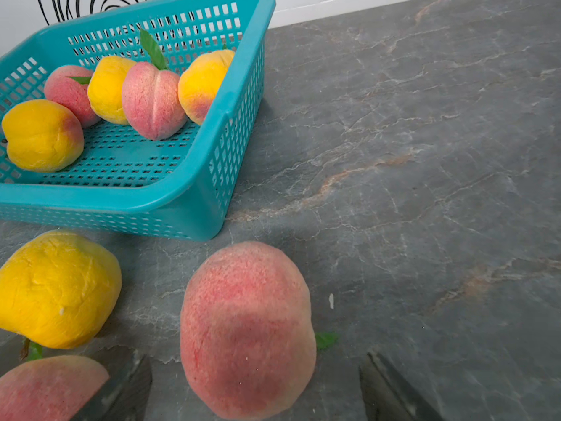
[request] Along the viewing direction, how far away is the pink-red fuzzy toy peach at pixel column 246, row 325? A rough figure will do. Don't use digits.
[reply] Thirteen centimetres
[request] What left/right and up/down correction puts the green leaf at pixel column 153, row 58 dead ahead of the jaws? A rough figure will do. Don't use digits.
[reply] Left: twelve centimetres, up: six centimetres
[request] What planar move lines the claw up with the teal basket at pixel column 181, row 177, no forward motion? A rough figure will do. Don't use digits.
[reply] Left: four centimetres, up: three centimetres
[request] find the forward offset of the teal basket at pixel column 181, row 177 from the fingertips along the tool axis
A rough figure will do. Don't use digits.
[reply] Six centimetres
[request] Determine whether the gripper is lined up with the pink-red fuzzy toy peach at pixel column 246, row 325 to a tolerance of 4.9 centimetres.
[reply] Yes
